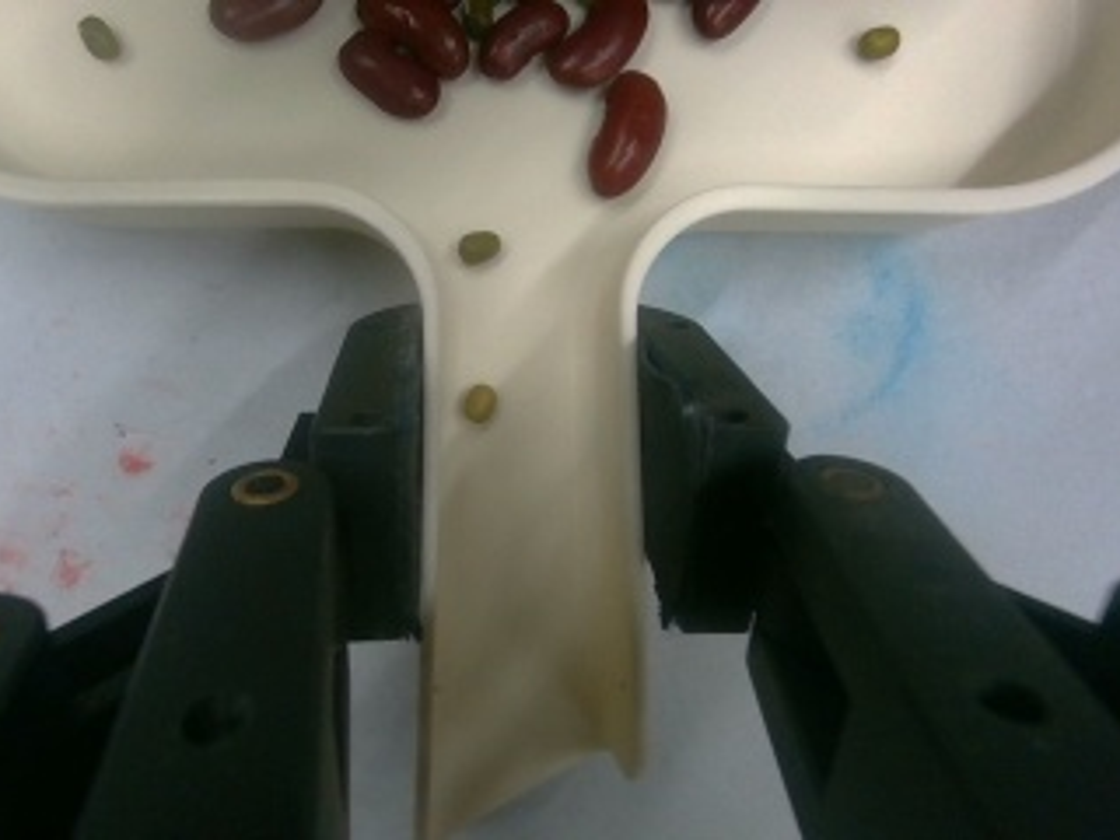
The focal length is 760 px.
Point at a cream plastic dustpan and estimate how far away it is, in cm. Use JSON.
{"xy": [208, 131], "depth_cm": 10.0}
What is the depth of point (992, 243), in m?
0.116
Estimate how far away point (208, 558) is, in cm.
6.2
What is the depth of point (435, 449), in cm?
9.8
